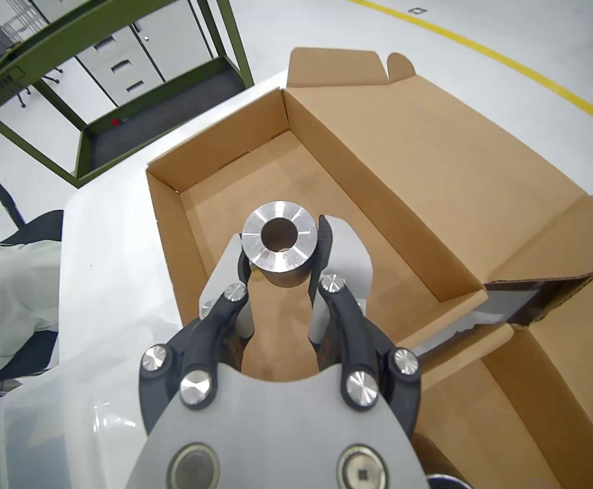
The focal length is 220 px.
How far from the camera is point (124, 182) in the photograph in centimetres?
39.5

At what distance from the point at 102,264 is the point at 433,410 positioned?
44.4cm

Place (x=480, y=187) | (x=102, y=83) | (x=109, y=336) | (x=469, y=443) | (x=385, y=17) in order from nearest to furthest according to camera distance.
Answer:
(x=469, y=443) < (x=480, y=187) < (x=109, y=336) < (x=102, y=83) < (x=385, y=17)

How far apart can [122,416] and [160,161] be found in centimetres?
30.6

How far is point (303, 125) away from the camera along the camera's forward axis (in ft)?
0.953

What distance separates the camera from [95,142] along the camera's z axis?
827 mm

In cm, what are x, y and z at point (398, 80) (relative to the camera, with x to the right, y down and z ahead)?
(18.4, -26.1, 35.8)

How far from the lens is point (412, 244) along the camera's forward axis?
196 millimetres

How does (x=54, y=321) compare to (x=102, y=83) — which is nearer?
(x=54, y=321)

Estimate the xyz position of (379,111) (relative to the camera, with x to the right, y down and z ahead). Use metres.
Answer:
(0.116, -0.160, 0.279)

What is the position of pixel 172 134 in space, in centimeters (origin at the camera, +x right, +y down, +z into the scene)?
(-22.7, -19.5, 42.1)

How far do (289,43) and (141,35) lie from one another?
1010mm

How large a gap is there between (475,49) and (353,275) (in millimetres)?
1967

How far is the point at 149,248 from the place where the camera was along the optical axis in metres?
0.317

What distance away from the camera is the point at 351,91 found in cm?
30.9

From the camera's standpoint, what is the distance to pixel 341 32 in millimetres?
1565

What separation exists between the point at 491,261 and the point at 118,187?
1.731ft

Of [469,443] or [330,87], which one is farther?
[330,87]

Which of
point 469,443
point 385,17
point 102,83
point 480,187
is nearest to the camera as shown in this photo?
point 469,443

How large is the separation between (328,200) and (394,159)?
0.088 meters

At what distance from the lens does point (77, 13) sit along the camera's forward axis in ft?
1.901

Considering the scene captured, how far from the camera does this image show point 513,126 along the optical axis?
0.939m

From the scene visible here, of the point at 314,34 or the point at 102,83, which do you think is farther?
the point at 314,34
